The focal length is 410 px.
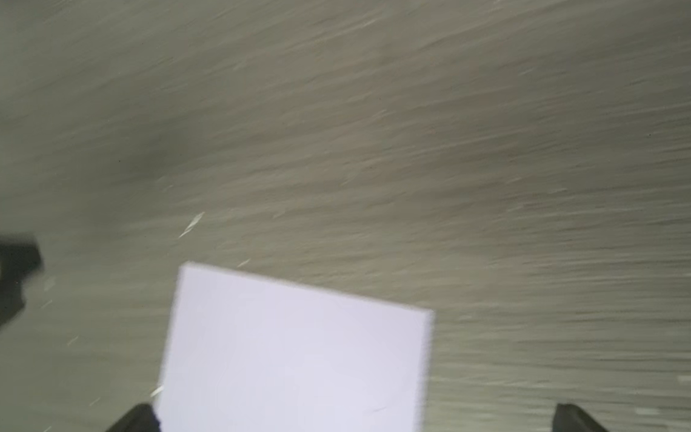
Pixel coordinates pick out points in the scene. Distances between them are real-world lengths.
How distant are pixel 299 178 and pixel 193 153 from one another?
10.9 cm

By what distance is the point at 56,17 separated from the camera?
1.584 ft

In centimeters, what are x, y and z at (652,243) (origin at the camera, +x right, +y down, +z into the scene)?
(13.9, 1.1, 18.1)

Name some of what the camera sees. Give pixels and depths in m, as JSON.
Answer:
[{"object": "sheet", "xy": [291, 409], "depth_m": 0.257}]

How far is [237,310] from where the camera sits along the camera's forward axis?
287 millimetres

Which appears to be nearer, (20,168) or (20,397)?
(20,397)

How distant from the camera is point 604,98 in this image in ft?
0.649

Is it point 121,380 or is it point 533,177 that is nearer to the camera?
point 533,177

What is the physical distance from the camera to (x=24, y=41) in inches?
20.20

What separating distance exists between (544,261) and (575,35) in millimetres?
114

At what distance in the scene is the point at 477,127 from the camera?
22.6 cm

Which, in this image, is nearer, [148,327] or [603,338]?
[603,338]

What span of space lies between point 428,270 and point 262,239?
0.394 ft

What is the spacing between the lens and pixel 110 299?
1.159ft

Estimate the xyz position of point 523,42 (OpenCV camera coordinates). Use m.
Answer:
(0.100, -0.091, 0.220)

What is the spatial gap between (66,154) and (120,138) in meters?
0.085

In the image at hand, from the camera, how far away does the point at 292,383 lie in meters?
0.259

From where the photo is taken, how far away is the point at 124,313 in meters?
0.343
